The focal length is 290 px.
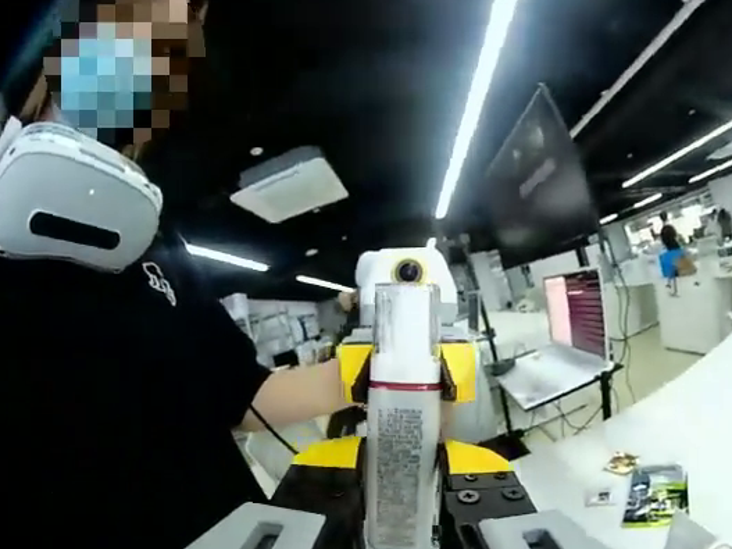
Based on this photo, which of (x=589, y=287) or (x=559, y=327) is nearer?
(x=589, y=287)

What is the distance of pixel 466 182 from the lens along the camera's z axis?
3.99 m

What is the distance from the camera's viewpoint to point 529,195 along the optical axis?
26.39 inches

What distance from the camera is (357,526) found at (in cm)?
5.5

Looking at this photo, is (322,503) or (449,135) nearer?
(322,503)

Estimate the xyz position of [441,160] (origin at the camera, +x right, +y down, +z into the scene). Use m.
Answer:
(0.852, -1.378, 3.230)

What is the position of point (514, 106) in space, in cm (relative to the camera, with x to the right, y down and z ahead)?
(142.5, -177.4, 235.0)

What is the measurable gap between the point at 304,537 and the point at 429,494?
0.204 feet

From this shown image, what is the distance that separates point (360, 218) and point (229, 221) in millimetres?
1954

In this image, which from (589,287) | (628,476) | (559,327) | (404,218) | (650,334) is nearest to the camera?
(628,476)

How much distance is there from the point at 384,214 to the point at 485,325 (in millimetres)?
3210

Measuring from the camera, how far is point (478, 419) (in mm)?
1592

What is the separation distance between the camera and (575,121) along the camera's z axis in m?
2.47

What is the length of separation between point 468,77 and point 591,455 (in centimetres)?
257.5

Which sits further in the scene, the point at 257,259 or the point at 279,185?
the point at 257,259

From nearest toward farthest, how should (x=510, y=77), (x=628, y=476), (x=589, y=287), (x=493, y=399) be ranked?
(x=628, y=476) → (x=589, y=287) → (x=493, y=399) → (x=510, y=77)

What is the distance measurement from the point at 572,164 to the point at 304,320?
5.60 meters

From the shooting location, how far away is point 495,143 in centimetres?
304.4

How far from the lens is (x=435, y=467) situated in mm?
89

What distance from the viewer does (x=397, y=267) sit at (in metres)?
0.23

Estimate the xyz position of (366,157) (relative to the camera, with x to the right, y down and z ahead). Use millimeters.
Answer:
(-26, -1236, 2930)

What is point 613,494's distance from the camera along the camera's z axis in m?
0.24

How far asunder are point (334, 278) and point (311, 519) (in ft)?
18.82
